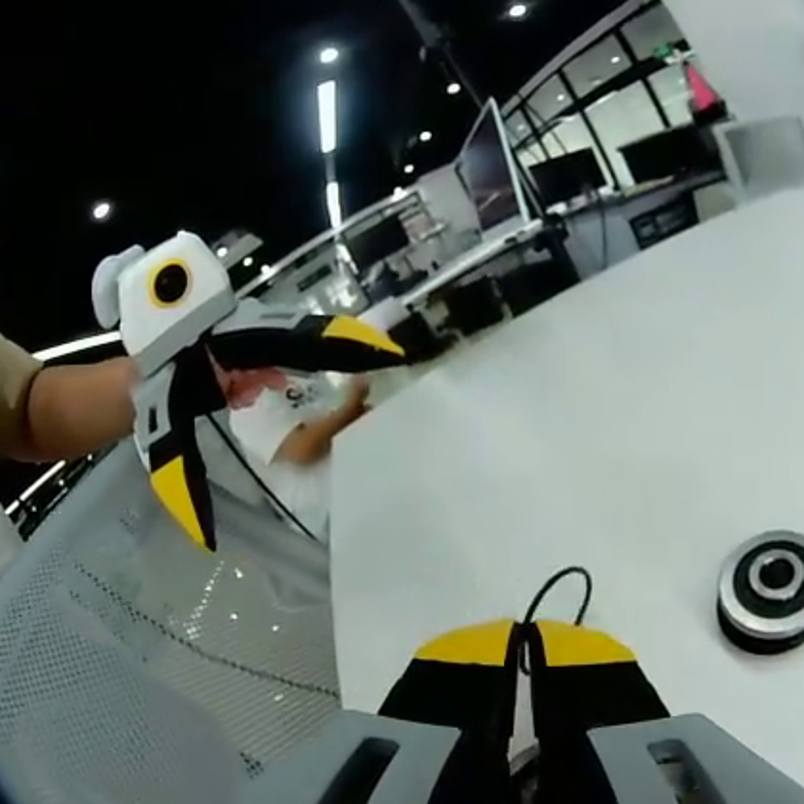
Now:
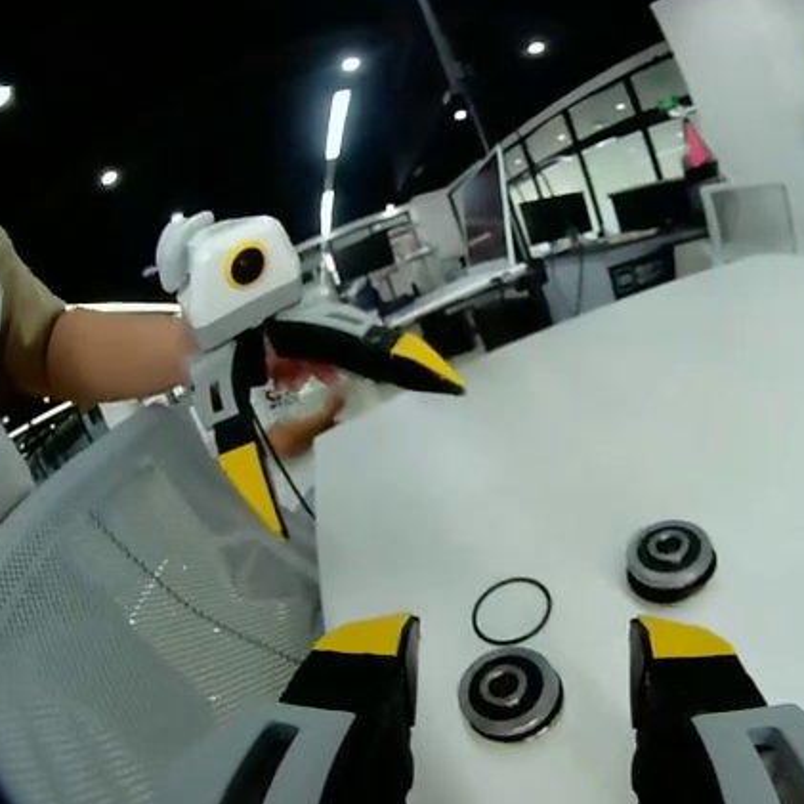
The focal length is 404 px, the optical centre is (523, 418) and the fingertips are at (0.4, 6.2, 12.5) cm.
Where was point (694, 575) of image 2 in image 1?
out of view
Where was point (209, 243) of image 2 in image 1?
[132, 269]
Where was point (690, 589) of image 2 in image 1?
[802, 636]
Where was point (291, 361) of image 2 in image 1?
[240, 372]
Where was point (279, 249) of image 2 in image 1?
[200, 260]
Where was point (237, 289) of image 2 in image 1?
[166, 308]
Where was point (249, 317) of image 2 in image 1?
[183, 336]
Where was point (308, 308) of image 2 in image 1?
[242, 314]
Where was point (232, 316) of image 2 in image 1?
[165, 337]
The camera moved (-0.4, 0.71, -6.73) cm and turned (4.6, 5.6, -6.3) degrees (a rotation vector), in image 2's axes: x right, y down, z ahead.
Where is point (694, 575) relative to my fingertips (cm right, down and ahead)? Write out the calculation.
Same point in image 1: out of view, so can't triangulate
Depth by eye ≈ 16.0 cm
Right of the camera ≈ 7.6 cm
Down from the camera ≈ 7.0 cm
Offset = (right, down, depth) - fingertips = (7.6, 7.0, 16.0) - (0.4, 6.2, 12.5) = (7.2, 0.8, 3.5) cm
Between the fingers? no
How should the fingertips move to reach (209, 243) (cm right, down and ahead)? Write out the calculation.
Same point in image 1: (132, 269)
Lens distortion: too large to triangulate
Depth by eye ≈ 15.1 cm
Right of the camera ≈ -16.7 cm
Down from the camera ≈ -9.3 cm
Offset = (right, down, depth) - fingertips = (-16.7, -9.3, 15.1) - (0.4, 6.2, 12.5) = (-17.1, -15.5, 2.6) cm
Between the fingers? no
